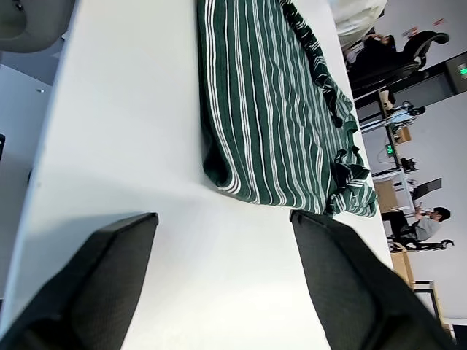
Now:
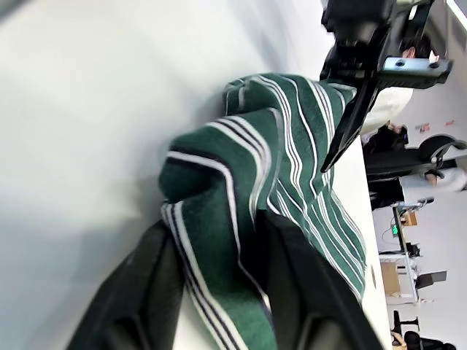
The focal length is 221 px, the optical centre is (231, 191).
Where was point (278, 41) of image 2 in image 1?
out of view
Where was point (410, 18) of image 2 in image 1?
out of view
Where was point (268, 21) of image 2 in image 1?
out of view
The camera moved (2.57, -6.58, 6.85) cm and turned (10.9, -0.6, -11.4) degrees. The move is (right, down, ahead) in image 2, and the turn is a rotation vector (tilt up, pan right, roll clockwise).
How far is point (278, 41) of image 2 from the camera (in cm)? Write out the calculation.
In image 1: out of view, so can't triangulate
Depth by eye: about 24.3 cm
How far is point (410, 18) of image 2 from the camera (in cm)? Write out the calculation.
In image 1: out of view, so can't triangulate
Depth by eye: about 18.3 cm
